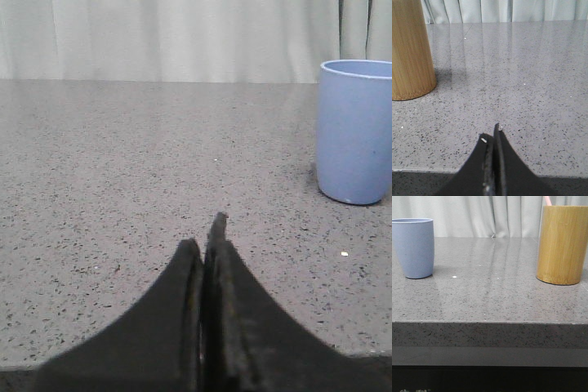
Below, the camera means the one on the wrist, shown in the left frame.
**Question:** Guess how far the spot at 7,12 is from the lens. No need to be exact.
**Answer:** The camera is 70cm from the spot at 7,12.

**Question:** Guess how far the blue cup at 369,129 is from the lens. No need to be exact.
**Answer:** The camera is 29cm from the blue cup at 369,129.

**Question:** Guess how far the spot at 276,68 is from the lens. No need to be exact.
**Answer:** The camera is 76cm from the spot at 276,68.

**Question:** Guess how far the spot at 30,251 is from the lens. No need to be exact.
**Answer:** The camera is 27cm from the spot at 30,251.

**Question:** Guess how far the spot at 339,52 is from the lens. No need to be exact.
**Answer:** The camera is 74cm from the spot at 339,52.

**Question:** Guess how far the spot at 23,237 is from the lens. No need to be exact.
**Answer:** The camera is 28cm from the spot at 23,237.

